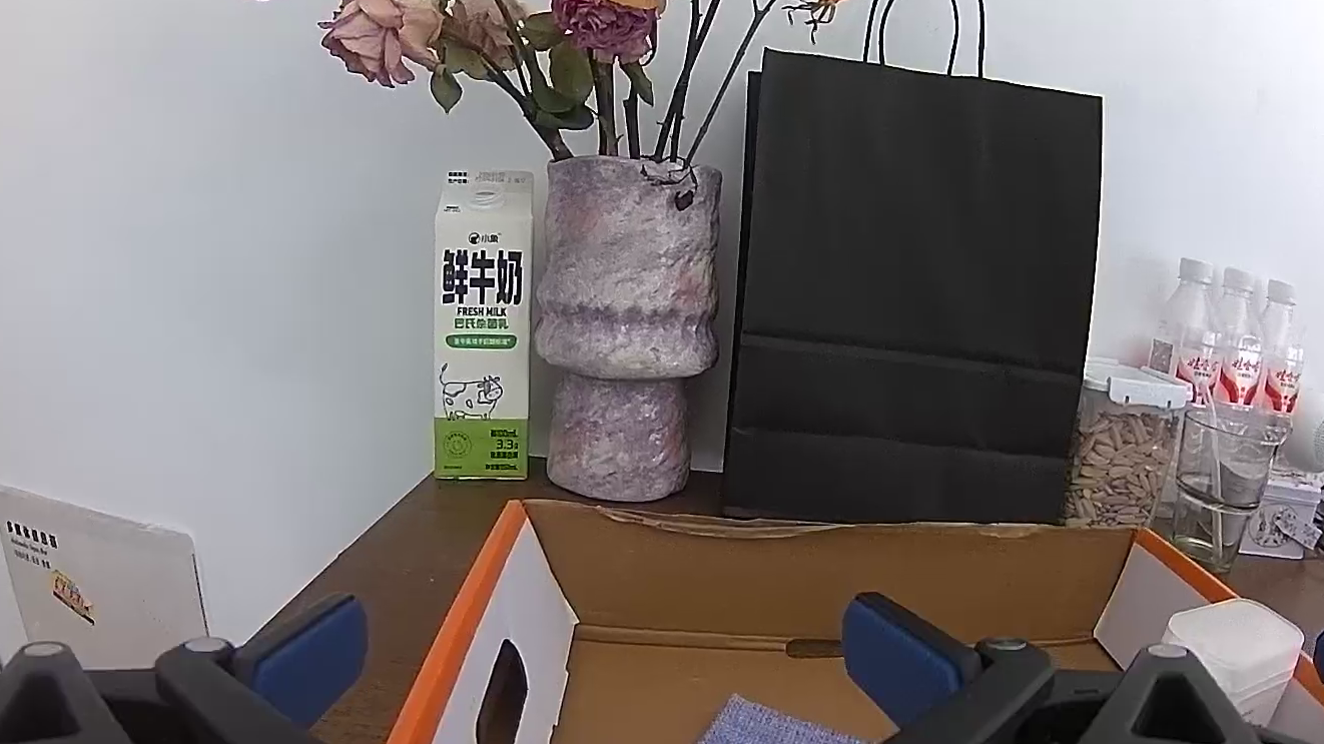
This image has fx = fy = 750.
Is the milk carton at pixel <487, 212> narrow enough to fit between fingers with a 38 mm opening?
=> No
If the robot picked up the milk carton at pixel <487, 212>, would it need to carry it left or right to reach the black paper bag at pixel <914, 216>?
=> Right
